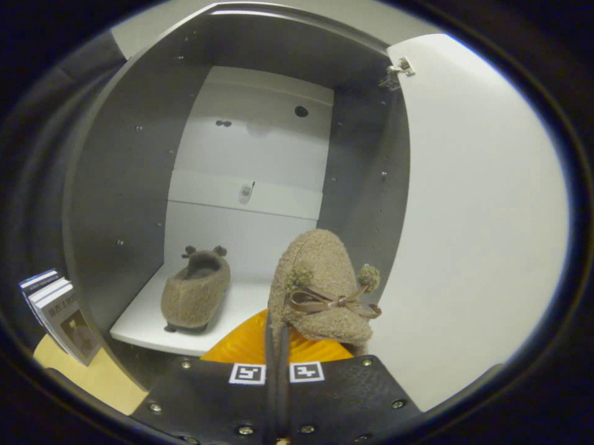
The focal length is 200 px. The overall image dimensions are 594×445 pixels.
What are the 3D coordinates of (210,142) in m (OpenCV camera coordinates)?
(-0.188, -0.209, 0.392)

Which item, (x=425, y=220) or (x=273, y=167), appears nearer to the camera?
(x=425, y=220)

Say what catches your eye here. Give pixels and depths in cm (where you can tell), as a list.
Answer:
- white cabinet door (477,216)
- matching slipper (196,292): 18.3 cm
- hinge (400,69)
- open shoe cabinet (124,185): 16.7 cm
- fuzzy tan slipper (323,285)

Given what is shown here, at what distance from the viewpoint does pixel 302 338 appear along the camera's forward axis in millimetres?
101

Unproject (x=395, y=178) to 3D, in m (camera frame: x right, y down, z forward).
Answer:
(0.141, -0.073, 0.261)

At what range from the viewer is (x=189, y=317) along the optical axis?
0.553 ft

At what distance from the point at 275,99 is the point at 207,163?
0.857 feet

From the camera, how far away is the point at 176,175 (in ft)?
1.23

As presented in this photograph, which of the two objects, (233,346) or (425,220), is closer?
(233,346)

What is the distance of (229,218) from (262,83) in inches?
16.47

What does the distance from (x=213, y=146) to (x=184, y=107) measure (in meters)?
0.13

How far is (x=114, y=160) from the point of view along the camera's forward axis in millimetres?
131

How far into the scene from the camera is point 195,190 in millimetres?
395

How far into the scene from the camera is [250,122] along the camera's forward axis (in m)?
0.42

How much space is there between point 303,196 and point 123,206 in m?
0.38

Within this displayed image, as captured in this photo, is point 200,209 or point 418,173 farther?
point 200,209

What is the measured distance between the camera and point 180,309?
0.17 meters

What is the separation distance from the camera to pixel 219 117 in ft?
1.28
